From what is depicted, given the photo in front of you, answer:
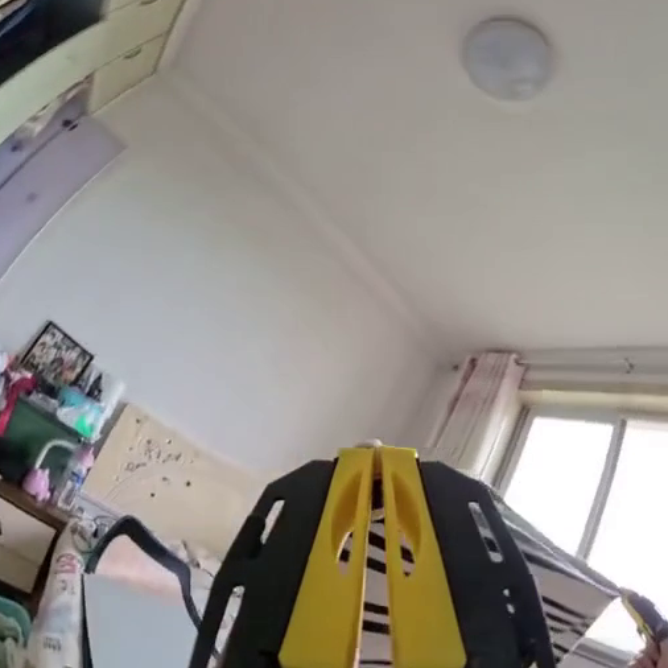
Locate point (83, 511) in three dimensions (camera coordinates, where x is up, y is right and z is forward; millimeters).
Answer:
(-742, -1232, 1410)

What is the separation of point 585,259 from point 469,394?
1.389 m

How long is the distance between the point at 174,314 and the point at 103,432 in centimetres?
78.4

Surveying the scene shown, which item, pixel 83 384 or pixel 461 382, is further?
pixel 461 382

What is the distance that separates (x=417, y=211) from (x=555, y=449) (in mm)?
1952

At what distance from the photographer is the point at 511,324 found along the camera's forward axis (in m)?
2.706

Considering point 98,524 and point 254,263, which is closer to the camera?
point 98,524

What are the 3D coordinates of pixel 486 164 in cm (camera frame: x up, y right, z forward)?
(97.7, 79.1, 188.4)

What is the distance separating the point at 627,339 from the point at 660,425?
659 mm

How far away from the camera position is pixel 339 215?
2.702m

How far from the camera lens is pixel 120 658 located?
0.631 m

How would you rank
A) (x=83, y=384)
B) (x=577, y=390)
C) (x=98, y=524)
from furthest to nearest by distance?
(x=577, y=390) > (x=83, y=384) > (x=98, y=524)

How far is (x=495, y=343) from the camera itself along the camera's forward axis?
296.8cm

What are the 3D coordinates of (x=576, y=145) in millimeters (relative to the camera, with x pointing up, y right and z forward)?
(1020, 1129, 1524)

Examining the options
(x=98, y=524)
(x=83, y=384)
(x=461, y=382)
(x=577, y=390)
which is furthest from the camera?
(x=461, y=382)

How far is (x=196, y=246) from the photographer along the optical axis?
2268 mm

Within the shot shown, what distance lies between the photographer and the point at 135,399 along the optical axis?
1959 mm

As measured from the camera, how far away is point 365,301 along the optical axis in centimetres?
296.0

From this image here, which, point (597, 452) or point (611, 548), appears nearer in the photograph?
point (611, 548)

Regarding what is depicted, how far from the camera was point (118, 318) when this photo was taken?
1.968 metres

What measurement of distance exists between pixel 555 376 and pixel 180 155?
308.5cm

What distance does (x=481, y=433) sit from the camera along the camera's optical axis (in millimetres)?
2492

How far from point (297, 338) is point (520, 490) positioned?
1.957 m
